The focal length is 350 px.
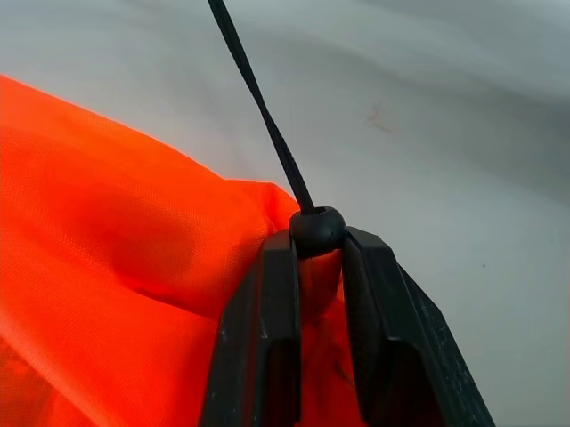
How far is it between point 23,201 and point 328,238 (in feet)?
0.26

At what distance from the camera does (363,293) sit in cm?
7.0

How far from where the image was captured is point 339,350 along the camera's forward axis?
0.09 metres

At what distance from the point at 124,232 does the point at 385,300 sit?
0.216 ft

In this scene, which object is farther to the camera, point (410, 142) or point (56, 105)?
point (410, 142)

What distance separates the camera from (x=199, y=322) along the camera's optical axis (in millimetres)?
84

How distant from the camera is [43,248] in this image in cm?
8.4

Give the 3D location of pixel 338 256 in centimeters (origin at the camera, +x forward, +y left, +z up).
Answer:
(9.2, -1.4, -1.1)

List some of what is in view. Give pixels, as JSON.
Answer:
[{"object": "cord stopper", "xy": [317, 230]}]

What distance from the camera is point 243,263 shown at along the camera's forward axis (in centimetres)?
9.4

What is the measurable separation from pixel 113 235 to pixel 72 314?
21mm

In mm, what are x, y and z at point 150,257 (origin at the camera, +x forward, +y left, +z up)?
(89, 34, -11)

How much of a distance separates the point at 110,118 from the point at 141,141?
2.2 centimetres

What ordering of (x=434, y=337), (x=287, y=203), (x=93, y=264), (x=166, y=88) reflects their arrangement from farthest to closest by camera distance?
(x=166, y=88)
(x=287, y=203)
(x=93, y=264)
(x=434, y=337)

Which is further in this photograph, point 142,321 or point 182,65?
point 182,65

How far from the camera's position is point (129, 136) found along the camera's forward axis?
11.8 cm

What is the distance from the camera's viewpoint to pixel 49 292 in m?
0.08

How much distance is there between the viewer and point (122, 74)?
0.494 ft
